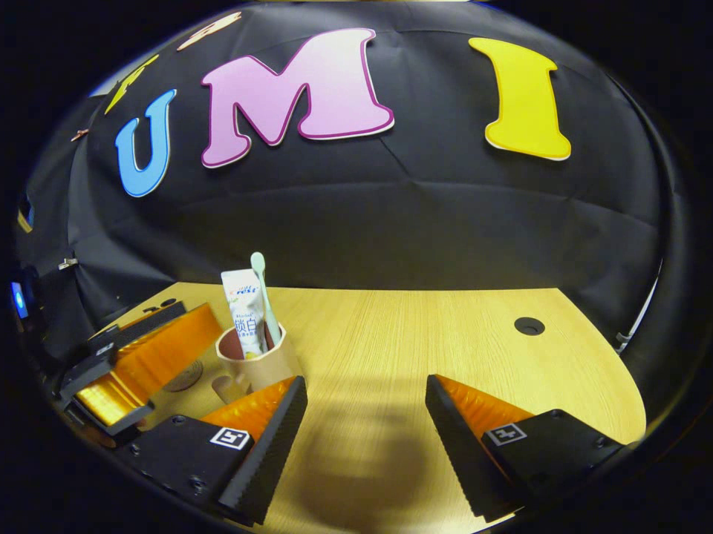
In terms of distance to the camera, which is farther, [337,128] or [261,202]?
[261,202]

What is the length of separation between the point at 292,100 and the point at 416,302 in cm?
46.9

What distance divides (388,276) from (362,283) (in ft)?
0.199

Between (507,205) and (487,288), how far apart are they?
19.9cm

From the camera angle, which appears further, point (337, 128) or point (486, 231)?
point (486, 231)

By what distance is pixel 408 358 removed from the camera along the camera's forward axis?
0.955 feet

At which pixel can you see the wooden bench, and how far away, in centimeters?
[450, 334], 32.7 centimeters

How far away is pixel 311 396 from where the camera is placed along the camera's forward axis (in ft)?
0.787

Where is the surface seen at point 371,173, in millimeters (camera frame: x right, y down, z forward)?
(23, -170, 353)

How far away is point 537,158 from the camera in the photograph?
274 millimetres

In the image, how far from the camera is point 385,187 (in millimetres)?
364

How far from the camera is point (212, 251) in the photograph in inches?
20.53

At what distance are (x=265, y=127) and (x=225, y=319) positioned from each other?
0.426 metres

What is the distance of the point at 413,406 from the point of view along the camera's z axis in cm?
21.1

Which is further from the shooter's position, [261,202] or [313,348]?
[261,202]

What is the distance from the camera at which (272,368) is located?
20.9 centimetres

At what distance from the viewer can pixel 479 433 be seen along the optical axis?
0.214 feet

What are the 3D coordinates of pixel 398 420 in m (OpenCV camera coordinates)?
(0.042, 0.178, 0.195)
